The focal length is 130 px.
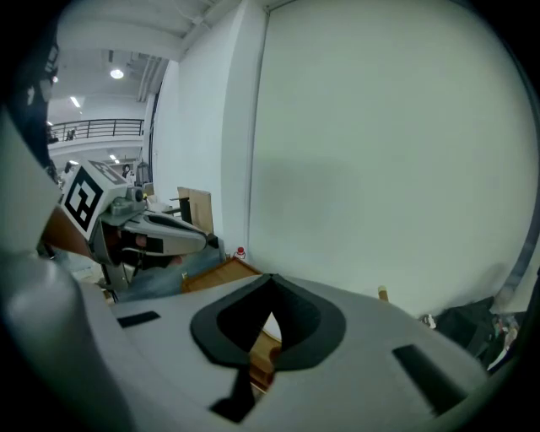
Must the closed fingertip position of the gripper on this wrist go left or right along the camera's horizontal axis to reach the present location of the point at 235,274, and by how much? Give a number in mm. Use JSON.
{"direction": "left", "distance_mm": 157}

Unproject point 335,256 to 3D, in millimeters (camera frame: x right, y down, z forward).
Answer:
(286, 193, 514)

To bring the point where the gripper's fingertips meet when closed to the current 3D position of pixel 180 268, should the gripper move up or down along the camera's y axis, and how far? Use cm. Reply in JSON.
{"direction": "down", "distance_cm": 18.1}

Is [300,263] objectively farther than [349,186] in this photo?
Yes

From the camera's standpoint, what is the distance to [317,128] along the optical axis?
1.493ft

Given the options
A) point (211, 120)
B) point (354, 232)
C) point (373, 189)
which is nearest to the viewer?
point (373, 189)

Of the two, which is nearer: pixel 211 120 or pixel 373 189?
pixel 373 189

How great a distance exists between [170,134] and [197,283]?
59.23 inches

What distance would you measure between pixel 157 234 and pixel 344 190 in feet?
1.797

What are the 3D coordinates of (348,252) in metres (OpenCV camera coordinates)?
(0.333, 0.171, 0.482)

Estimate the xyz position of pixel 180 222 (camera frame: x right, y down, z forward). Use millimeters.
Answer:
(-139, 15, 172)

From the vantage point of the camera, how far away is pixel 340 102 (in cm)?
37.8

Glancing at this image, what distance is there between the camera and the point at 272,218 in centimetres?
65.1

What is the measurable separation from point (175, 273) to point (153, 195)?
233.7 centimetres

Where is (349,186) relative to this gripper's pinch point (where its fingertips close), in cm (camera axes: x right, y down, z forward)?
(31.1, -15.3, 33.4)

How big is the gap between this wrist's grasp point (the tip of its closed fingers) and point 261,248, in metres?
0.639

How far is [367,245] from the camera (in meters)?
0.437

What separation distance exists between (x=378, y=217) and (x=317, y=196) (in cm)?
25.7

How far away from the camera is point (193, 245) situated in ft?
0.481

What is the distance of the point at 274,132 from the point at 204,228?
0.663 meters

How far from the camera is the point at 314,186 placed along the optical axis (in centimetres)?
51.4

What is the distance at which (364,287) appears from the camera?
46.1 centimetres

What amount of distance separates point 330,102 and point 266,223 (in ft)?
2.109

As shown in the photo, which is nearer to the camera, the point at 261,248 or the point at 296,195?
the point at 296,195

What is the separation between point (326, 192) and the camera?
49.3 centimetres

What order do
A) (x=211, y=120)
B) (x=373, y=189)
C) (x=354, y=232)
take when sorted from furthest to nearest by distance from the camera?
(x=211, y=120) → (x=354, y=232) → (x=373, y=189)

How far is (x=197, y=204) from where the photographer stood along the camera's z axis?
72.2 centimetres
